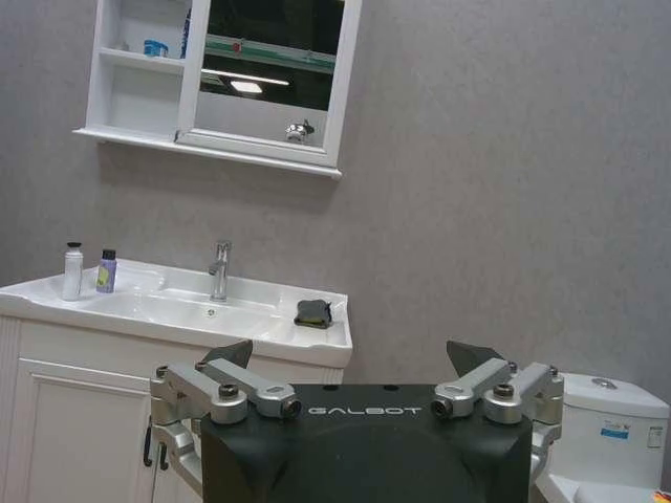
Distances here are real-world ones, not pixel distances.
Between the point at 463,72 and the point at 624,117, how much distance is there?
0.324 meters

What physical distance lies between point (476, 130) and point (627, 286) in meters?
0.441

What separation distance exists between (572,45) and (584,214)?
1.060ft

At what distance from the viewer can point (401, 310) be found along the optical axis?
83.5 centimetres

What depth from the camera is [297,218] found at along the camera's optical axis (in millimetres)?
825

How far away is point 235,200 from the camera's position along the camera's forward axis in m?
0.824

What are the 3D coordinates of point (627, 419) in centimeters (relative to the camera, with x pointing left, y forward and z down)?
(-55.1, 74.7, 30.9)

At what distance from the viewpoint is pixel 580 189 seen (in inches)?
31.58

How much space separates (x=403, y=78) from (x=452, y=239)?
0.328 m

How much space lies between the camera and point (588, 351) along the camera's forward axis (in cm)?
83.7

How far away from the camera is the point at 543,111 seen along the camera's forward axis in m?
0.787

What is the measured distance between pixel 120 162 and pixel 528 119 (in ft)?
2.643

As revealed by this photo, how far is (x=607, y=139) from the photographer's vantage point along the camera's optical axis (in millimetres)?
791

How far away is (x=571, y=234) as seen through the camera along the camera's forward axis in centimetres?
81.1

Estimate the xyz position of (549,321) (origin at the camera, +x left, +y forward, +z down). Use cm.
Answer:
(-45.1, 83.1, 14.0)

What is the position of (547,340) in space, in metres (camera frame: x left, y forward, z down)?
(-0.449, 0.835, 0.180)

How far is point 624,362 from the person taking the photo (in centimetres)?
83.7

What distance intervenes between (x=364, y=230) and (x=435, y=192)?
159mm
